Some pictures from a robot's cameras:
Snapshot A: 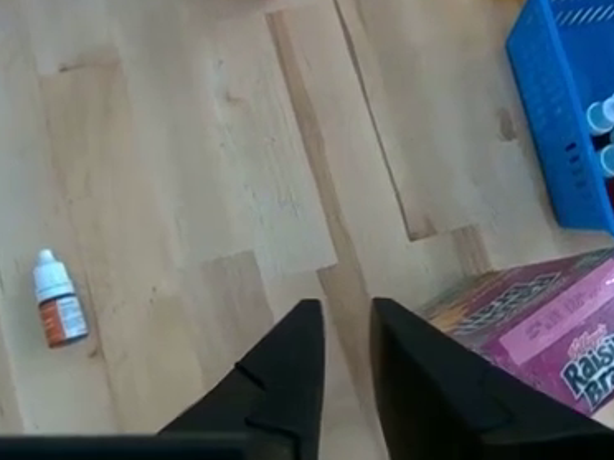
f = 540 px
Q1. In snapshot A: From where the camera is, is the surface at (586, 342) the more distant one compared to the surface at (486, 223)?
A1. No.

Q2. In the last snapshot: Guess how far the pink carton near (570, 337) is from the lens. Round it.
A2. 18cm.

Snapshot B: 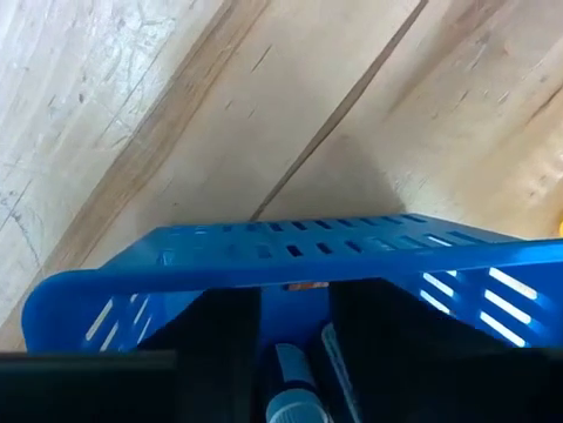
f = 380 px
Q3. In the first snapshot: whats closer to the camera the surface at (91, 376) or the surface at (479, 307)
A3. The surface at (479, 307).

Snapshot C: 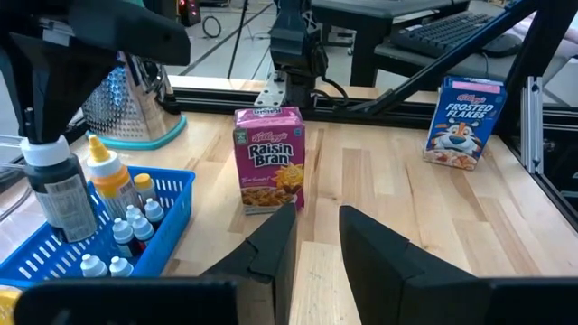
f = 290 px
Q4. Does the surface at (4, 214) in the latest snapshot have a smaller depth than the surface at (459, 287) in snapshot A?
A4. No.

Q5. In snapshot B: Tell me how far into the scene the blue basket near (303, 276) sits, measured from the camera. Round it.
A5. 7cm.

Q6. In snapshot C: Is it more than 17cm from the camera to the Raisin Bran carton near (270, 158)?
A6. Yes.

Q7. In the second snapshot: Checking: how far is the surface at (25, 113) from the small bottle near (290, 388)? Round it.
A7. 11cm.

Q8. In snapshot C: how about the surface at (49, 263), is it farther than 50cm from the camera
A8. No.

